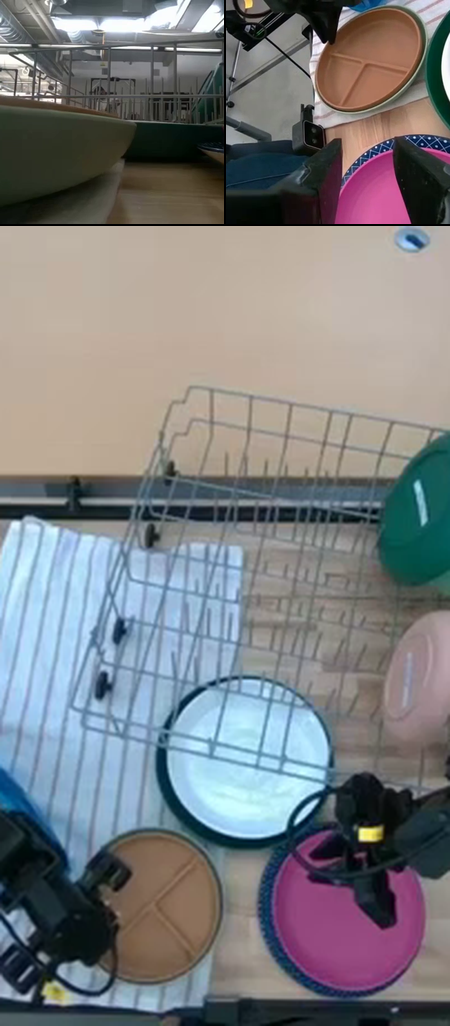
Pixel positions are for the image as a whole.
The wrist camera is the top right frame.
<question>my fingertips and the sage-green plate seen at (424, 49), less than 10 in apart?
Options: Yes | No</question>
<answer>Yes</answer>
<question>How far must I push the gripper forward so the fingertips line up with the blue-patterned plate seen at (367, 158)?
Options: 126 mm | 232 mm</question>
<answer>126 mm</answer>
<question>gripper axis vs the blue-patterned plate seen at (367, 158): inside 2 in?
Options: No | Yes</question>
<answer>No</answer>
